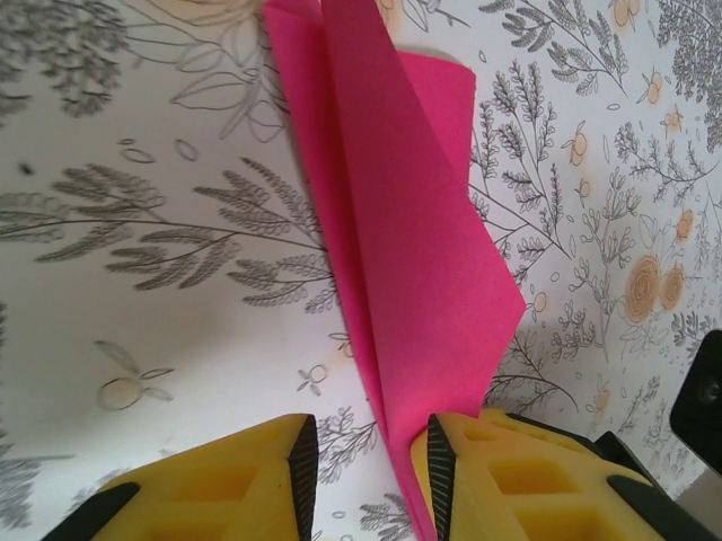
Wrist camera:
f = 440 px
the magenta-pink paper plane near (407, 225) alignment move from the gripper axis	0.9 cm right, then 3.4 cm up
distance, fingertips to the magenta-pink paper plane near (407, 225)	4.9 cm
